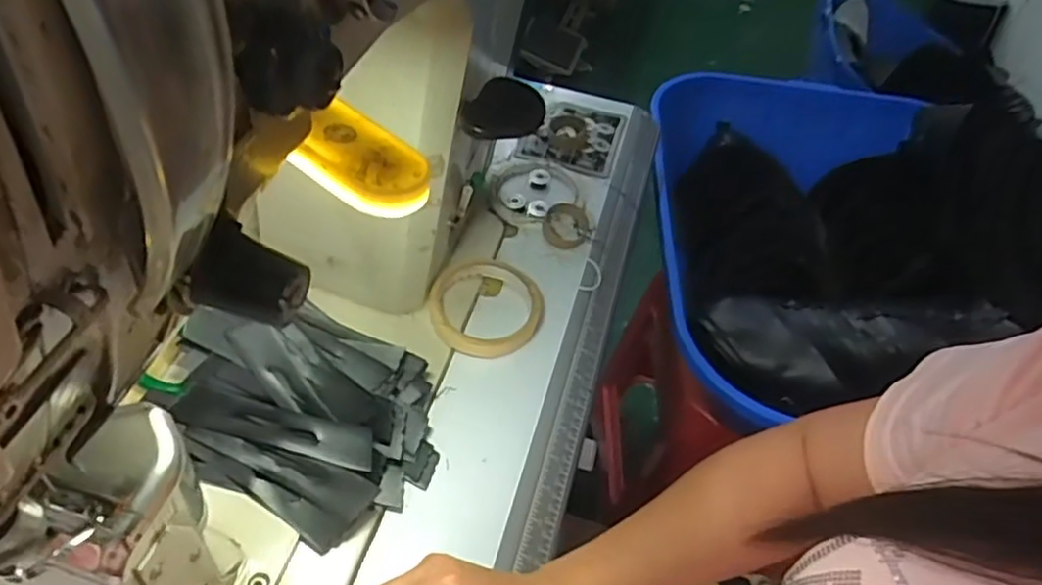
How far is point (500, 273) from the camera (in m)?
0.551
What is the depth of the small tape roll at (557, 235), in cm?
63.5
